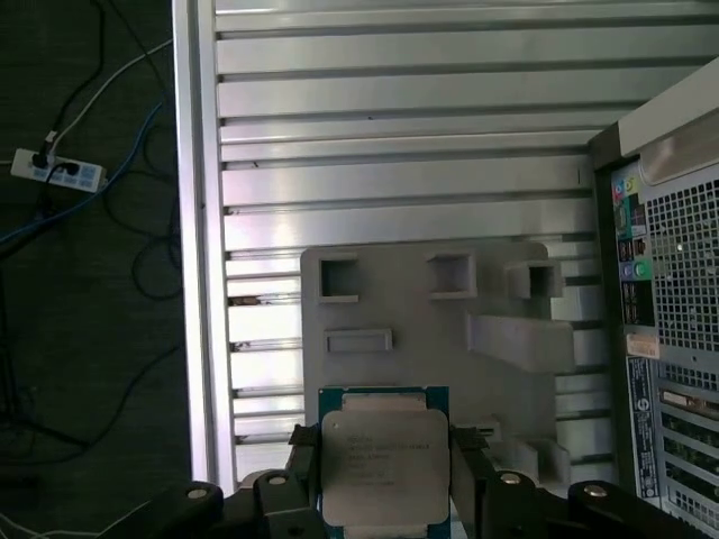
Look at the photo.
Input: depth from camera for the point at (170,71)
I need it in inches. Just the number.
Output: 48.3
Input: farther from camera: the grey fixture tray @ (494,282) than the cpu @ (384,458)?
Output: yes
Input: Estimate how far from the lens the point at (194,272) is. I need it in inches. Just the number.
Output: 15.1
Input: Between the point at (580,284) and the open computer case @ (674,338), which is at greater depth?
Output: point at (580,284)
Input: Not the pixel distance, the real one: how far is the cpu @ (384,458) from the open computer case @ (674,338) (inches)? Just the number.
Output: 11.3
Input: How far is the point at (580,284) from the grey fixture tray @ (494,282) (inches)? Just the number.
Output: 3.2
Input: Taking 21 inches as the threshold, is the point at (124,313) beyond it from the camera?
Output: yes
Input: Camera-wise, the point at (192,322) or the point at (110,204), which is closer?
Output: point at (192,322)
